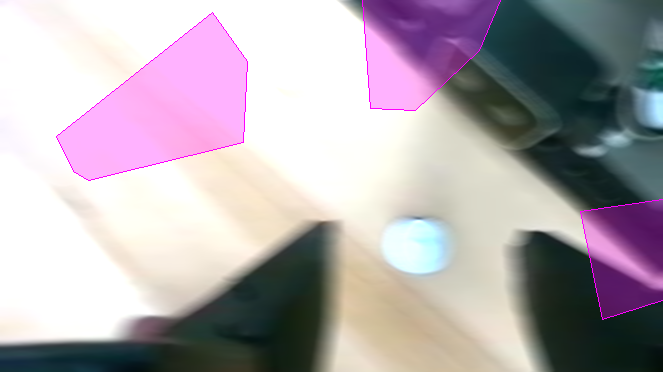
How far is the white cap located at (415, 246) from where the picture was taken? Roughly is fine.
0.19 metres.
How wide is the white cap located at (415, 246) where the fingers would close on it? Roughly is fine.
0.02 metres.
